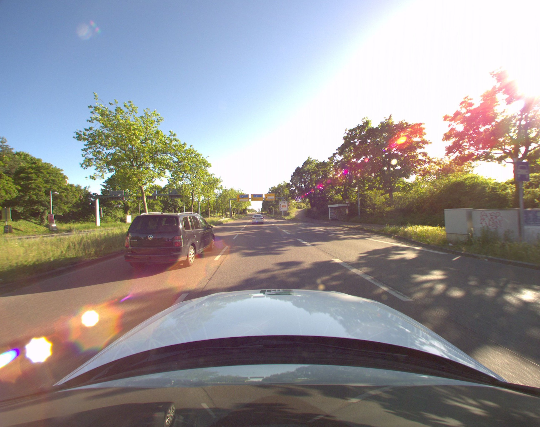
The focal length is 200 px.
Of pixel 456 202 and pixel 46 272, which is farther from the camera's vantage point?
pixel 456 202

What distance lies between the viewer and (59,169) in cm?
3417

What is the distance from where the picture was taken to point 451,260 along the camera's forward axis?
19.3ft

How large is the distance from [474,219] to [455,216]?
0.61 m

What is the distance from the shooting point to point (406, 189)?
67.9ft

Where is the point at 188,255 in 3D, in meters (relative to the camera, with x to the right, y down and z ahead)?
(-2.53, 1.25, 5.97)

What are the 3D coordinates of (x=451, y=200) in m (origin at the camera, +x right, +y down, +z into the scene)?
(12.74, -0.84, 14.48)

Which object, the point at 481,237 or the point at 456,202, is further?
the point at 456,202

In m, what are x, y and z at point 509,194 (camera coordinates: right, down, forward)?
(13.12, -0.98, 11.24)

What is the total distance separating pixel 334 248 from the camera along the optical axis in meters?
8.37

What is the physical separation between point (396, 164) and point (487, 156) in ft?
39.5

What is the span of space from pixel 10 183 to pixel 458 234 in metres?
44.4

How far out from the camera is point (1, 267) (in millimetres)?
4769

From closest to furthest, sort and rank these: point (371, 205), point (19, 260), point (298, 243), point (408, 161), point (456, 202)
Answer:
point (19, 260)
point (298, 243)
point (456, 202)
point (408, 161)
point (371, 205)

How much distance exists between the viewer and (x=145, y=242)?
4.85m

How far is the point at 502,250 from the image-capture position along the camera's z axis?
6.08m

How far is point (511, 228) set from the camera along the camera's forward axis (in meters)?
6.55

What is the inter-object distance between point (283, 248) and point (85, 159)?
15473 millimetres

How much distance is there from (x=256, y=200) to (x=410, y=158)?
42.4 meters

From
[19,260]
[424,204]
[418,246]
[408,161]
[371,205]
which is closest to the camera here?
[19,260]

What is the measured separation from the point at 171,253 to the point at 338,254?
5.32m

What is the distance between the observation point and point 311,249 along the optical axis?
321 inches
